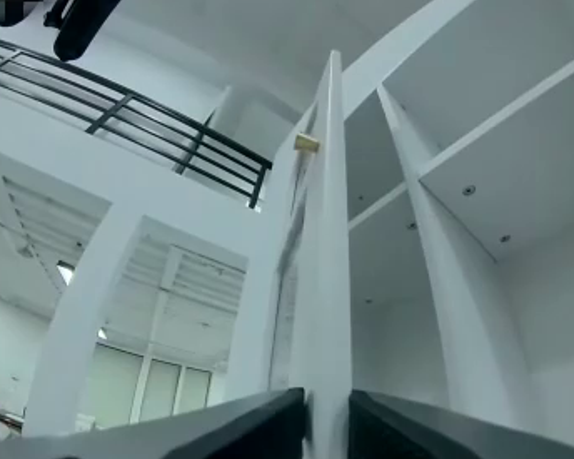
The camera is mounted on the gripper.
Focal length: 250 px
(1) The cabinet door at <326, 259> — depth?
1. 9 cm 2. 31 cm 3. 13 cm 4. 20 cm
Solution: 3
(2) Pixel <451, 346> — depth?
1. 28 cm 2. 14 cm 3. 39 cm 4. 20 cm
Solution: 2
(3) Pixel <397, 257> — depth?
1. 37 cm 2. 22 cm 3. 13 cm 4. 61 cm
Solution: 1
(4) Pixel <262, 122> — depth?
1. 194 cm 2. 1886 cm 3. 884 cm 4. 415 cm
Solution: 4
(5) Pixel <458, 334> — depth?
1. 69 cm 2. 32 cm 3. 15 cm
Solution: 3
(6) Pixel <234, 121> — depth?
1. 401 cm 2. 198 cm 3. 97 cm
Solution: 1
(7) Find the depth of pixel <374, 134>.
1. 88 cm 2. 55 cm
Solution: 2
